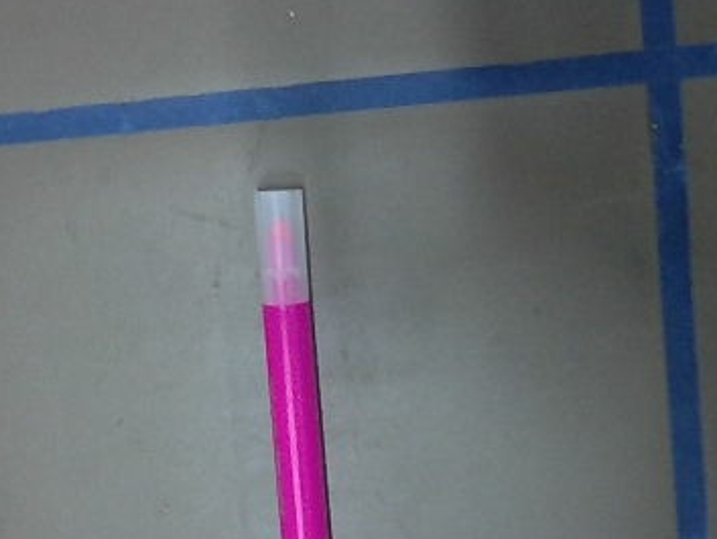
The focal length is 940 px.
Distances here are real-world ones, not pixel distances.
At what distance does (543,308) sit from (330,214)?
75 millimetres

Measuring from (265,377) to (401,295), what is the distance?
0.173 feet

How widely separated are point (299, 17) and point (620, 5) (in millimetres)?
99

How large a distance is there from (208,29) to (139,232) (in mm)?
69

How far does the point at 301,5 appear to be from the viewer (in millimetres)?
295

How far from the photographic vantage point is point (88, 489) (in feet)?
1.05

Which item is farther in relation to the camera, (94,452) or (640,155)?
(94,452)

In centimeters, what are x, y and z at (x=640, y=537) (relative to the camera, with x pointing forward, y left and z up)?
(30.9, -9.3, -8.8)

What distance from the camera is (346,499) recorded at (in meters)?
0.32

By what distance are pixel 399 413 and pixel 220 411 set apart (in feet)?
0.20

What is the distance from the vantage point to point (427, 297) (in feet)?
1.00

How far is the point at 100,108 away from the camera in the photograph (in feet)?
1.00

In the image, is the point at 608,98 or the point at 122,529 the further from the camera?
the point at 122,529

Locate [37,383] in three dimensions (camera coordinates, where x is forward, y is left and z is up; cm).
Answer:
(31.7, 10.8, -3.8)

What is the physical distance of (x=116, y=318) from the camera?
31.2cm

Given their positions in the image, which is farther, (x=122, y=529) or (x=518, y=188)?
(x=122, y=529)

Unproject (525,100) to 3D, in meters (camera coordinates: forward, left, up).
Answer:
(0.295, -0.052, 0.052)

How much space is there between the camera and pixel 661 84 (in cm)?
29.1

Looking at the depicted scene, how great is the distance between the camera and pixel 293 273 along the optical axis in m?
0.30

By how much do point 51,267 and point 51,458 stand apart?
66 mm

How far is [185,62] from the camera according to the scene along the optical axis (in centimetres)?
30.0
